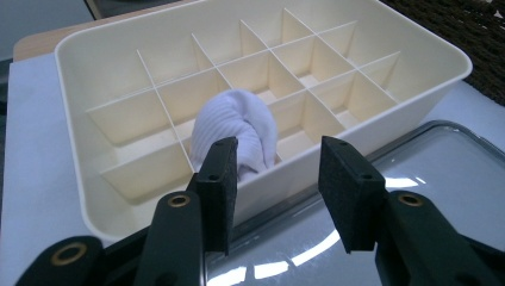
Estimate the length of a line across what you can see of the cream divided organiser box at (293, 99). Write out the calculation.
Real span: about 28.3 cm
Opposite edges: (71, 137), (469, 70)
Apparent span = sqrt((469 - 71)^2 + (137 - 70)^2) = 404 px
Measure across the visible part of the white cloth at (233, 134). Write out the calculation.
Real span: about 5.8 cm
Opposite edges: (194, 130), (276, 139)
Apparent span = sqrt((276 - 194)^2 + (139 - 130)^2) = 82 px
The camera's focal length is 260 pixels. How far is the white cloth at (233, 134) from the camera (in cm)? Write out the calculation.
Distance from the camera = focal length * real span / apparent span = 260 * 5.8 / 82 = 18.4 cm
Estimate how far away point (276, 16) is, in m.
0.30
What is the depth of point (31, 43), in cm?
36.8
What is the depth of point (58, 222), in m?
0.20
